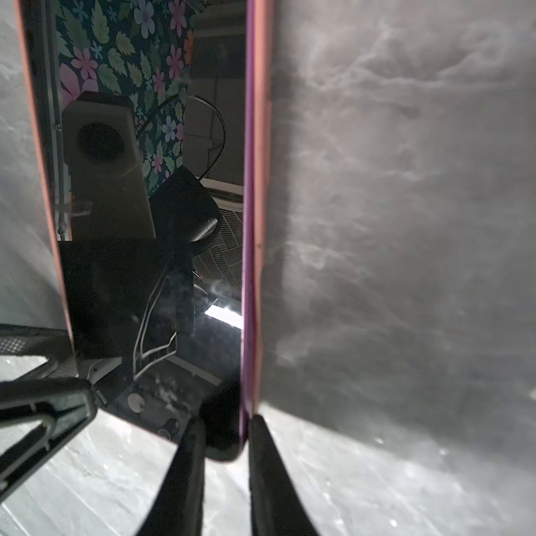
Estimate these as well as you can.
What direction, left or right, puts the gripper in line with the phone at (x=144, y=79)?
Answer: left
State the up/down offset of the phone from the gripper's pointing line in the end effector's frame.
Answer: 0.092 meters up
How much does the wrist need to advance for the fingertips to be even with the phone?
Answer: 0.037 meters
